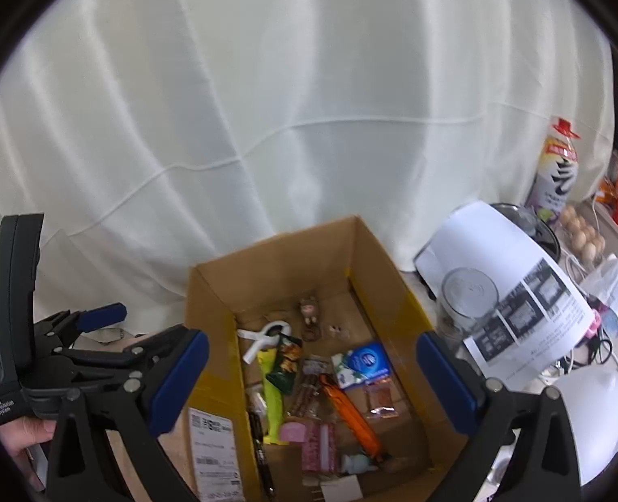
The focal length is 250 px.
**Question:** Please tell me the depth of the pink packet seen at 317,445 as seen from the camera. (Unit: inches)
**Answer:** 8.7 in

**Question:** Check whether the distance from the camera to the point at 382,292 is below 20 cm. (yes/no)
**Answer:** no

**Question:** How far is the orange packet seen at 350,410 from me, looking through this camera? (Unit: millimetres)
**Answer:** 268 mm

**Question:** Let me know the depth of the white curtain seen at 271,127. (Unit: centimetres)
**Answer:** 25.3 cm

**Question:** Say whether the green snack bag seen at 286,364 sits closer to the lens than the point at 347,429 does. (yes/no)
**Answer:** no

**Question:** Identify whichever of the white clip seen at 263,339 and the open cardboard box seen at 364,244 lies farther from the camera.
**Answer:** the white clip

